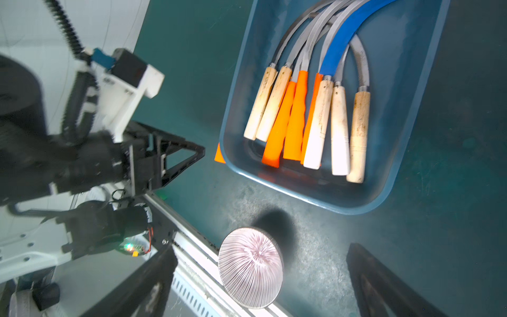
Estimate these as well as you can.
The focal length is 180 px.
**Question:** In 3D, how far are the fingertips from the orange-handled sickle at x=273, y=148? No need to be exact.
**Answer:** 230 millimeters

**Question:** distance left right from fingers to the blue tub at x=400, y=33? No need to be exact.
**Answer:** Right by 218 millimeters

**Question:** Along the gripper's pointing direction, would the blue tub lie beyond a 130 millimeters advance? Answer yes or no.
**Answer:** Yes

**Question:** Robot, how far up or down in your own frame do you need to shift to line up with the blue tub? No need to be exact.
**Answer:** Up by 123 millimeters

